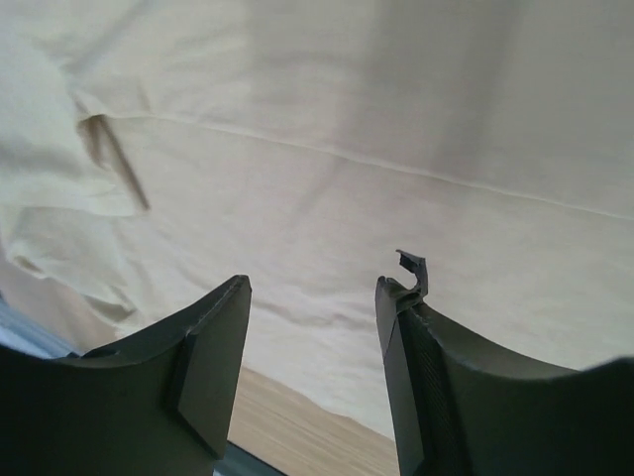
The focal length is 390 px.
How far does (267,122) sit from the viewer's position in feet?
0.681

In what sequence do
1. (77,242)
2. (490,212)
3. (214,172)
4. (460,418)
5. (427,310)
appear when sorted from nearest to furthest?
(460,418)
(427,310)
(490,212)
(214,172)
(77,242)

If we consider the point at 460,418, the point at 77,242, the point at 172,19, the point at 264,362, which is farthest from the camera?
the point at 77,242

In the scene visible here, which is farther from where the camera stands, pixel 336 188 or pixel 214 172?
pixel 214 172

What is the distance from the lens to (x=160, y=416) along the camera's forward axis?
6.8 cm

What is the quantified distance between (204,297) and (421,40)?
12.9cm

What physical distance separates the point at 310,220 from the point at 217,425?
5.55 inches

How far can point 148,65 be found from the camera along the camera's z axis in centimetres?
22.4

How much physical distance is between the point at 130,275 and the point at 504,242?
32.1 cm

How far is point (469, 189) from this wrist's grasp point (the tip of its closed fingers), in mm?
87

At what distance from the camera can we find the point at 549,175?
0.160 metres

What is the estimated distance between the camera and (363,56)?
16.8cm

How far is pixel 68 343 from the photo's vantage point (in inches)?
22.14

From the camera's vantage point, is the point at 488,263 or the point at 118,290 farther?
the point at 118,290

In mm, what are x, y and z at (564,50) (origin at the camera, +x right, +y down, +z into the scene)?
(88, -67, 137)

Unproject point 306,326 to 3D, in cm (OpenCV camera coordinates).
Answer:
(-0.9, 6.6, 28.6)

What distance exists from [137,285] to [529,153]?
0.341 metres

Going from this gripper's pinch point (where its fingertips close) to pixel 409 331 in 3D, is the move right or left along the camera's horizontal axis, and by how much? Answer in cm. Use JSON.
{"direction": "right", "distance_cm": 2.6}

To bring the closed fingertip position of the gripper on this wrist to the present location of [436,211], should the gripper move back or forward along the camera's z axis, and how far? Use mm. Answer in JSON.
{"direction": "forward", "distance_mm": 42}

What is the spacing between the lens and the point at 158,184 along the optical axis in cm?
27.6

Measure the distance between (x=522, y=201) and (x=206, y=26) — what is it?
0.572 feet

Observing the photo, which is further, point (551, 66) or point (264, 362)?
point (264, 362)

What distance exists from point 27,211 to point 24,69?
0.175 meters

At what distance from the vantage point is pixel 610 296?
0.574ft

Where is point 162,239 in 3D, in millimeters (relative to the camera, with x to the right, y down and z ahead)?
(-125, 1, 310)

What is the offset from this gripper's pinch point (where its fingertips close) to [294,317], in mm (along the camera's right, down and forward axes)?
(-15, 41, 137)

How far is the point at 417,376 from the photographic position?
0.092m
